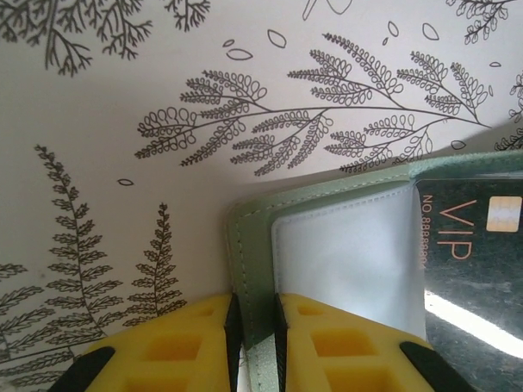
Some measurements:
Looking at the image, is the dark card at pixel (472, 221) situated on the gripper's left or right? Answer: Right
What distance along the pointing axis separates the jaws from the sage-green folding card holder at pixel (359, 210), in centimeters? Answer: About 1.6 cm
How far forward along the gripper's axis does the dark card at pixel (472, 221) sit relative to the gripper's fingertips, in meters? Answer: About 0.020 m
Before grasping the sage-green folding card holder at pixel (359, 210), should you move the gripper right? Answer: Yes
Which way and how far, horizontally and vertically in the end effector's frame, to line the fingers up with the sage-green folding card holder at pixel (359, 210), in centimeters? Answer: Right 3.0 cm; up 2.3 cm
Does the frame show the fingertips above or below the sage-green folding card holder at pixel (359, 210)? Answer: Below
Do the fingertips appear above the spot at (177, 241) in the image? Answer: No
